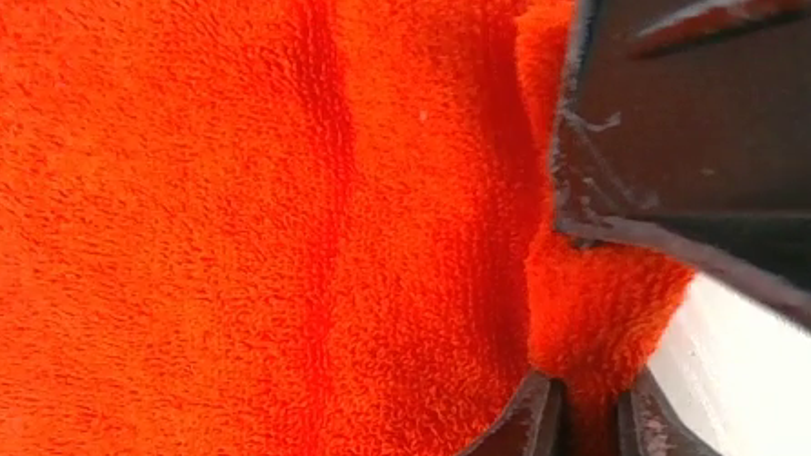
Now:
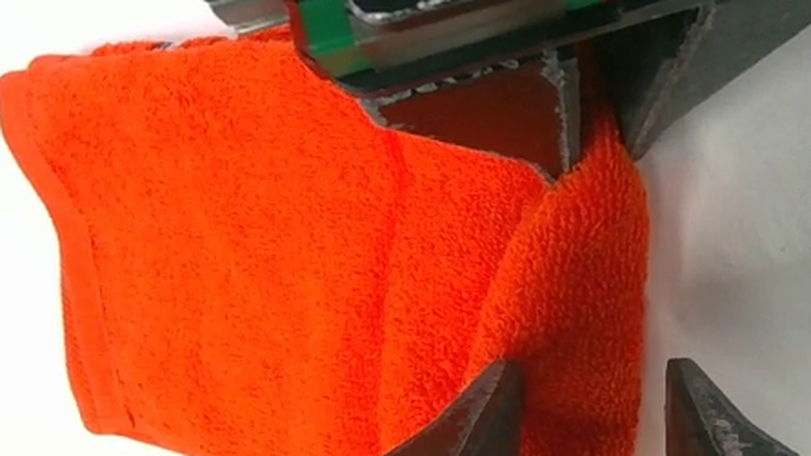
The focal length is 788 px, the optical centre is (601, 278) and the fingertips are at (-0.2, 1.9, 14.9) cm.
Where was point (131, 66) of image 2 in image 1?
out of view
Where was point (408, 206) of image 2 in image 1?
[355, 216]
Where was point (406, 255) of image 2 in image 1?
[358, 282]
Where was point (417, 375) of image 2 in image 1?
[397, 423]
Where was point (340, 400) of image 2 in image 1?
out of view
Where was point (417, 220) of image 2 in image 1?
[370, 238]
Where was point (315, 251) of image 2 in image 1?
[197, 263]
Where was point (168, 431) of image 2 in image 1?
out of view
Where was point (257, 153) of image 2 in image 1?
[86, 120]
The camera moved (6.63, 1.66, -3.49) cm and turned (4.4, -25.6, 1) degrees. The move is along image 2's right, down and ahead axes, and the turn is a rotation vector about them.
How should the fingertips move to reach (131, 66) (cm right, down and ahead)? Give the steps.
Same point in image 1: out of view, so can't triangulate
Estimated depth: about 21.3 cm
Right of the camera = (x - centre x) * depth / focal length = (131 - 601) * 21.3 / 788 = -12.7 cm
Down from the camera = (y - centre y) * depth / focal length = (66 - 278) * 21.3 / 788 = -5.7 cm
From the fingertips = (right, down, depth) - fingertips = (-12.7, -5.7, 21.3) - (-0.2, 1.9, 14.9) = (-12.5, -7.6, 6.4) cm
Between the fingers? no
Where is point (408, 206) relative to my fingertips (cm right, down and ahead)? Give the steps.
Same point in image 1: (355, 216)
Lens distortion: small
With the camera's turn undone = (355, 216) rotated by (-4.4, 25.6, -1) degrees = (715, 280)
Shift in x = 715 - 408 = 307 px
Pixels from centre = 715 - 601 = 114 px
Depth = (focal length * move right - pixels from centre * move ahead) / shift = (788 * 6.63 - 114 * (-3.49)) / 307 = (5224.44 - (-397.86)) / 307 = 5622.3 / 307 = 18.3 cm
Right of the camera = (x - centre x) * depth / focal length = (408 - 601) * 18.3 / 788 = -4.5 cm
Down from the camera = (y - centre y) * depth / focal length = (206 - 278) * 18.3 / 788 = -1.7 cm
From the fingertips = (right, down, depth) - fingertips = (-4.5, -1.7, 18.3) - (-0.2, 1.9, 14.9) = (-4.3, -3.6, 3.4) cm
Between the fingers? no
